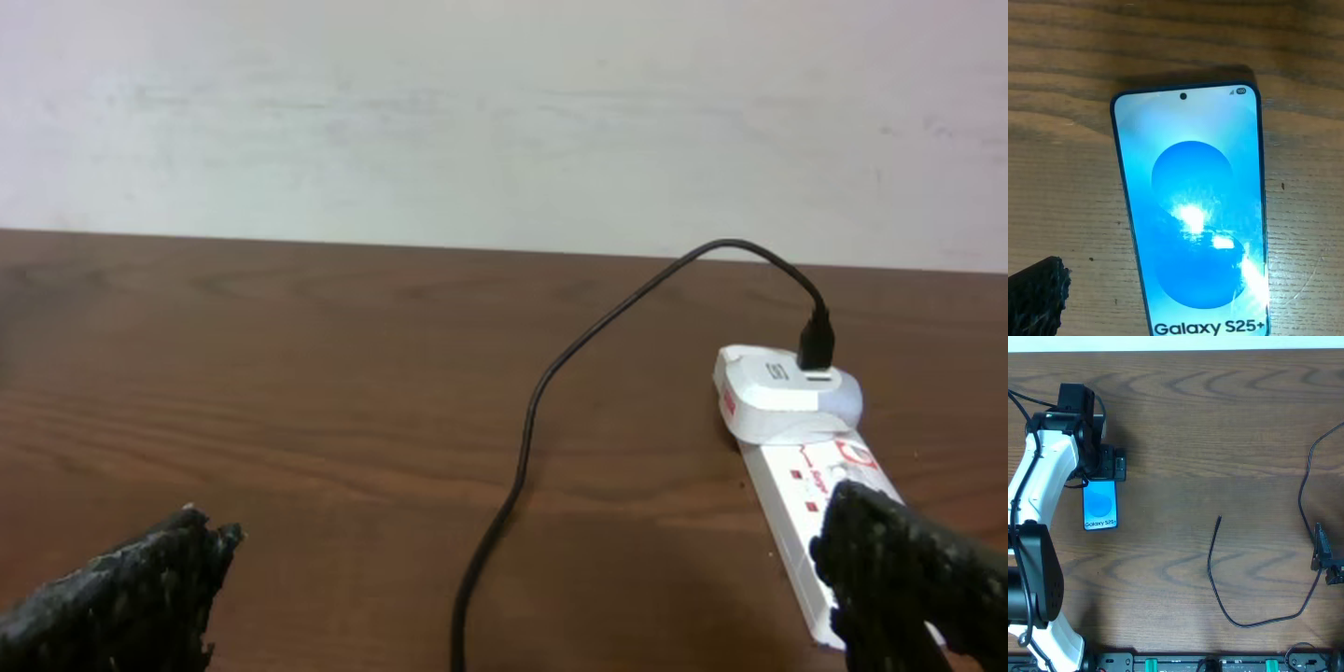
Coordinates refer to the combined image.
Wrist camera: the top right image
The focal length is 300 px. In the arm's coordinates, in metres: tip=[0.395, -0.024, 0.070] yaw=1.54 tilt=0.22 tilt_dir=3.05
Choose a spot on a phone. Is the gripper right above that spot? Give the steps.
Phone: pixel (1191, 210)
Where the gripper would land: (1212, 199)
Offset right in the picture ≈ -0.012 m
Offset up in the picture ≈ -0.006 m
Picture right, in the arm's axes = (cos(yaw), sin(yaw)) = (cos(1.54), sin(1.54)) = (0.031, 1.000)
Picture up, in the arm's axes = (-sin(yaw), cos(yaw)) = (-1.000, 0.031)
Move = offset right · picture right + offset up · picture up = -0.012 · (0.031, 1.000) + (-0.006) · (-1.000, 0.031) = (0.006, -0.012) m
Target = tip + move = (0.395, -0.024) + (0.006, -0.012) = (0.401, -0.036) m
Length of the move = √(0.006² + (-0.012)²) = 0.013 m
Lined up (within 0.02 m)? 0.013 < 0.02, so yes
